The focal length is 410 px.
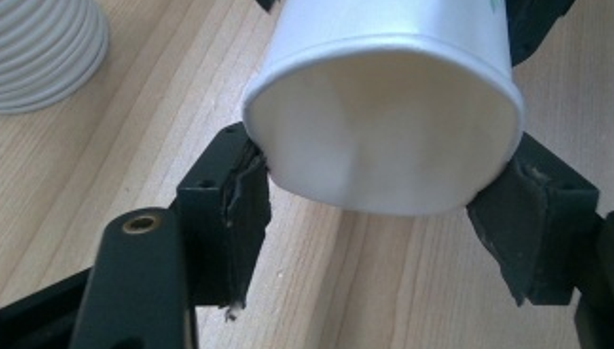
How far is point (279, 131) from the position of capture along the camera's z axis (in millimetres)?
88

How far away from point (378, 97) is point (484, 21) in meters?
0.023

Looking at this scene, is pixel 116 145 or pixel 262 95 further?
pixel 116 145

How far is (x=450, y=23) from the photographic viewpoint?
0.066 meters

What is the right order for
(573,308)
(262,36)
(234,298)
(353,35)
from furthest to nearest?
(262,36) > (573,308) > (234,298) > (353,35)

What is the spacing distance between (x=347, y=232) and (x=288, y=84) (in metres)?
0.098

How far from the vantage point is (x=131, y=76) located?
0.195 meters

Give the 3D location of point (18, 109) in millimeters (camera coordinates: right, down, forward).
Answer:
(-124, -28, 187)

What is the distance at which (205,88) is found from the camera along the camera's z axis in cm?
19.1

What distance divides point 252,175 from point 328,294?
82 millimetres

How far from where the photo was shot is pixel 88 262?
0.537 ft

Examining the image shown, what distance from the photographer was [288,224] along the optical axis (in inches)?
6.53

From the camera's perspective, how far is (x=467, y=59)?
2.55 inches

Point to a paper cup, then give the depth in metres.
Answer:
(383, 73), 0.070 metres

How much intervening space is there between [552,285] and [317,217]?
0.099 m

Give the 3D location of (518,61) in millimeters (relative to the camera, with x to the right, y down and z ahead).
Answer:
(63, -34, 116)

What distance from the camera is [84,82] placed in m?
0.194

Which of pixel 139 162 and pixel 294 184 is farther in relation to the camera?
pixel 139 162
